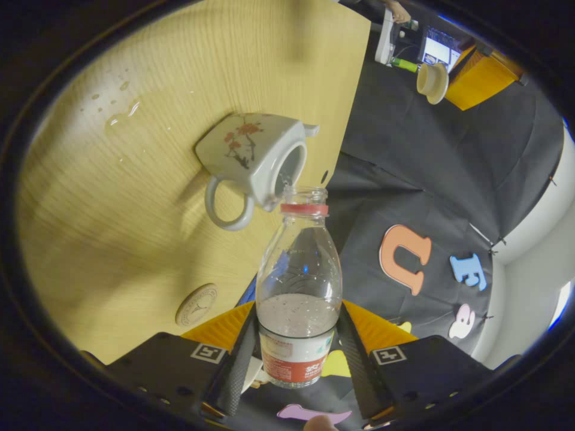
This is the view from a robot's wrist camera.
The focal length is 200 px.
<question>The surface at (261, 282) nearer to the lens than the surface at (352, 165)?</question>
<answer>Yes</answer>
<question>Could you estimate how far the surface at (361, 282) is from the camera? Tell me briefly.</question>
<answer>Close to 691 millimetres.</answer>
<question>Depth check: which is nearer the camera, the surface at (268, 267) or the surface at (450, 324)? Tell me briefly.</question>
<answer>The surface at (268, 267) is nearer the lens.</answer>
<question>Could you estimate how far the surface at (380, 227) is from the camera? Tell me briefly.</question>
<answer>The surface at (380, 227) sits about 726 millimetres away.</answer>
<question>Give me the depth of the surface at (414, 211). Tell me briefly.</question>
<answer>Roughly 719 millimetres.</answer>
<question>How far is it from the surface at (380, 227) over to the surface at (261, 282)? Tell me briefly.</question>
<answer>It comes to 724 millimetres.</answer>
